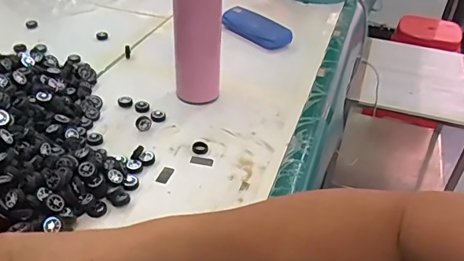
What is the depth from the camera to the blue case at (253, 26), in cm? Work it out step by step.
Edges: (224, 12), (289, 44)
True span across the line of sight ≈ 13.6 cm
Span in pixels = √((289 - 224)² + (44 - 12)²) = 72 px
Focal length ≈ 440 px
Depth = focal length × true span / span in pixels = 440 × 13.6 / 72 = 83.1 cm
